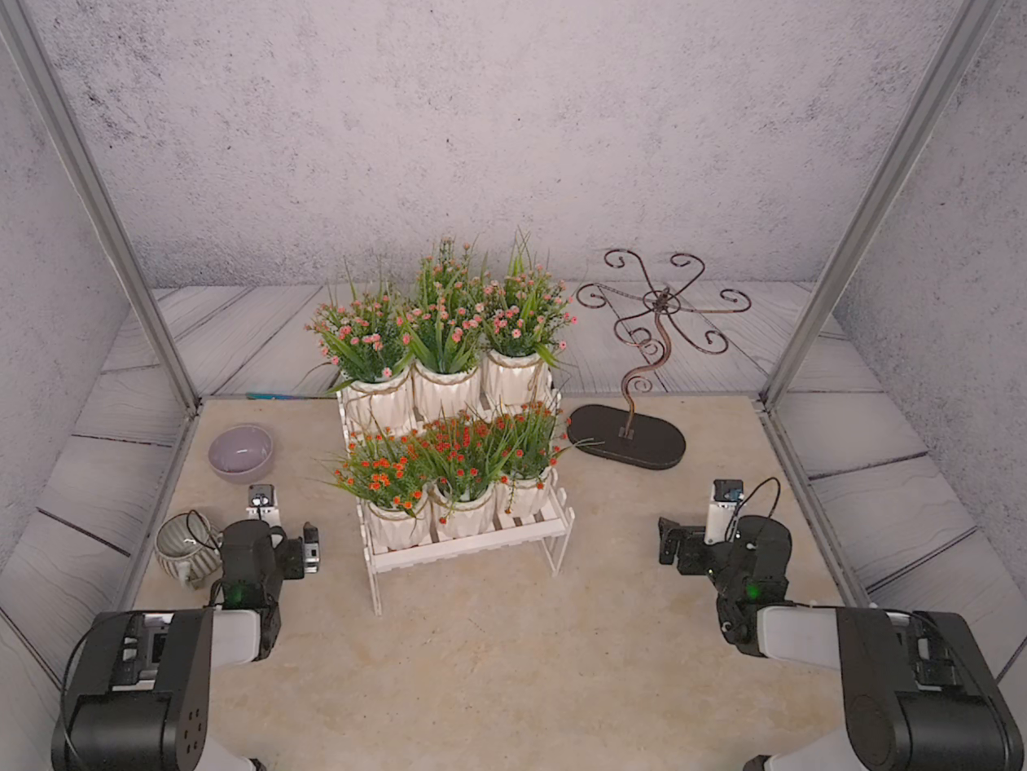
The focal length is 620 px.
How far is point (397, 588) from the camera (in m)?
0.969
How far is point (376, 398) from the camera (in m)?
0.764
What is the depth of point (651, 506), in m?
1.070
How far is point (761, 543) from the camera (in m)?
0.718
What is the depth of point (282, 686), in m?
0.872
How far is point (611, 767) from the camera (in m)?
0.804
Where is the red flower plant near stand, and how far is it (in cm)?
(459, 457), 76.6 cm
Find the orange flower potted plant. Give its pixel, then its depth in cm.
(388, 471), 75.8 cm
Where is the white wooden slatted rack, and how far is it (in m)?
(547, 530), 0.880 m
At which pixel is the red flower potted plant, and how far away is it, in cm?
(524, 482), 83.2 cm
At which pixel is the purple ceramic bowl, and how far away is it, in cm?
(240, 455), 111.6 cm
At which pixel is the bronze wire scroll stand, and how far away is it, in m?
(611, 434), 1.141 m
